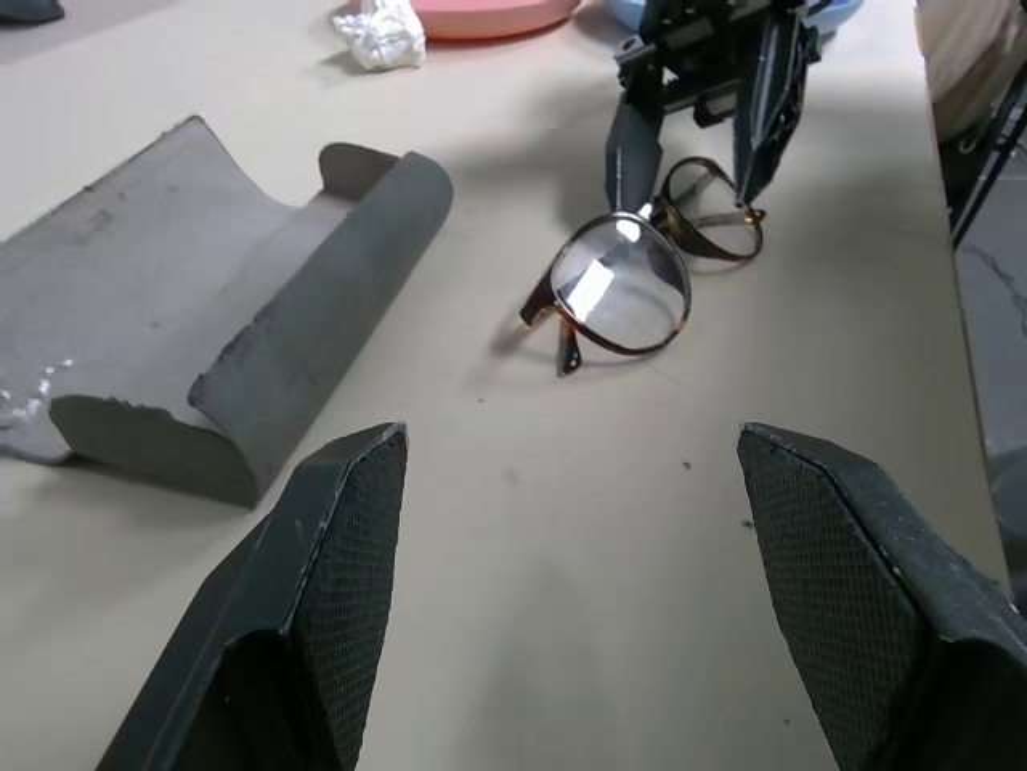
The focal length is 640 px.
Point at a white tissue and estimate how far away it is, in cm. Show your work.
Location: (382, 36)
Edge pixels: (342, 35), (424, 35)
Apparent size = 424 - 342 = 82 px
True size ≈ 5.4 cm
Depth = focal length · true size / apparent size = 640 · 5.4 / 82 = 42.1 cm
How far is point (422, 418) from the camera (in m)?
0.192
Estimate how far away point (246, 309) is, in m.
0.231
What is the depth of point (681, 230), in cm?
25.5
